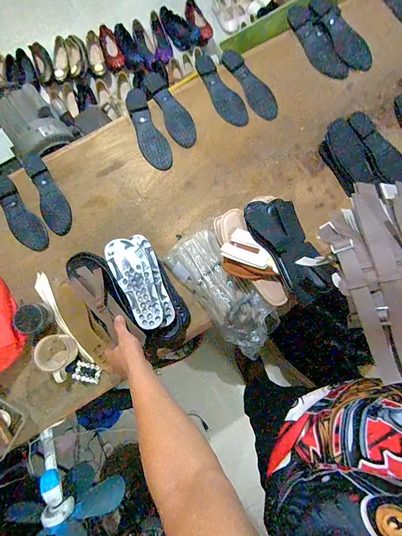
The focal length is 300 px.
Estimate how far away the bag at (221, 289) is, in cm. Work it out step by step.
Endpoints: (179, 240), (264, 345)
Actual size ≈ 32.9 cm
Size in pixels = √((264 − 179)² + (345 − 240)²) = 135 px
Distance = focal length × actual size ÷ size in pixels = 300 × 32.9 ÷ 135 = 73.1 cm
